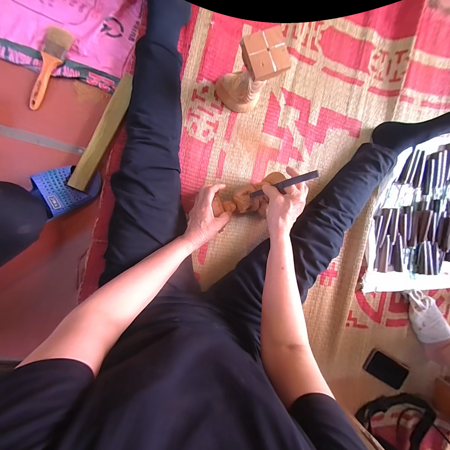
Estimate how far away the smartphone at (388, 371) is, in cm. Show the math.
Opposite edges: (366, 358), (405, 381)
Physical size parallel to the image plane ≈ 14.4 cm
Size in pixels = sqrt((405 - 366)^2 + (381 - 358)^2) = 45 px
Focal length ≈ 200 px
Depth = focal length * physical size / size in pixels = 200 * 14.4 / 45 = 64.0 cm
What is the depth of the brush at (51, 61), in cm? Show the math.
Opposite edges: (65, 30), (29, 108)
Physical size parallel to the image plane ≈ 18.9 cm
Size in pixels = sqrt((65 - 29)^2 + (108 - 30)^2) = 86 px
Depth = focal length * physical size / size in pixels = 200 * 18.9 / 86 = 44.0 cm
